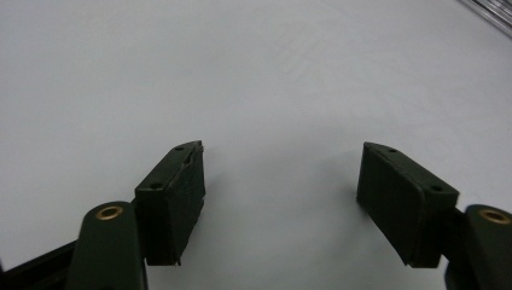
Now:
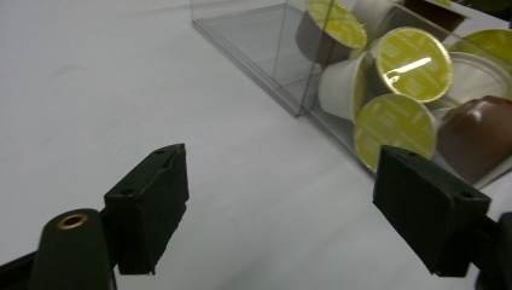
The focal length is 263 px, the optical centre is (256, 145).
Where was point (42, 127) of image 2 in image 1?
[201, 43]
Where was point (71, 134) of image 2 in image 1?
[234, 54]
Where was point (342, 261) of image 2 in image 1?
out of view
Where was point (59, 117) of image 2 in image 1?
[217, 33]
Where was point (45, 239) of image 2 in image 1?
on the gripper
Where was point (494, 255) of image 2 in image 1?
on the gripper
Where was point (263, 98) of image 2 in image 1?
[475, 26]
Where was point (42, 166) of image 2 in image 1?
[210, 88]
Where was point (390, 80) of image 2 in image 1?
out of view
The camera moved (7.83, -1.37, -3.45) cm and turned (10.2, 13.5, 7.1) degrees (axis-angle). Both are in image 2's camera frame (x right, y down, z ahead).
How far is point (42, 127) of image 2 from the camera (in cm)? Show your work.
Match in image 1: (201, 43)
Lens distortion: small
Corrected for the turn = (201, 43) rotated by (-10.2, -13.5, -7.1) degrees = (126, 99)
Parallax in x = 126 − 42 = 84 px
Pixels from centre = 126 − 256 = -130 px
Depth = (focal length × move right − pixels from centre × move ahead) ÷ parallax = (263 × 7.83 − (-130) × (-3.45)) ÷ 84 = (2059.29 − 448.5) ÷ 84 = 1610.79 ÷ 84 = 19.2 cm
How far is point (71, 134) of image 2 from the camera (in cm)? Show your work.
Match in image 1: (234, 54)
Lens distortion: small
Corrected for the turn = (234, 54) rotated by (-10.2, -13.5, -7.1) degrees = (163, 108)
Parallax in x = 163 − 71 = 92 px
Pixels from centre = 163 − 256 = -93 px
Depth = (focal length × move right − pixels from centre × move ahead) ÷ parallax = (263 × 7.83 − (-93) × (-3.45)) ÷ 92 = (2059.29 − 320.85) ÷ 92 = 1738.44 ÷ 92 = 18.9 cm
